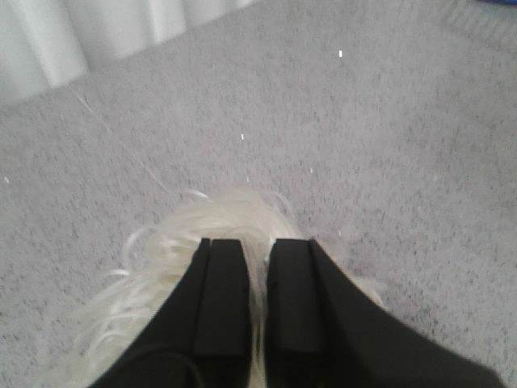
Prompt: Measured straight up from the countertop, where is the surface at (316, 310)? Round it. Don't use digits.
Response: Seven inches.

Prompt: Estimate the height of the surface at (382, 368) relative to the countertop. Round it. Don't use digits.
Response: Eight inches.

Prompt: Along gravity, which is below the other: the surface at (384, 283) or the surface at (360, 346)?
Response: The surface at (384, 283).

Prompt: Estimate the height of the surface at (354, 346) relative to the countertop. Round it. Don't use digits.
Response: Eight inches.

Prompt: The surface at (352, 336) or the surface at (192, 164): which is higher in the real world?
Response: The surface at (352, 336).

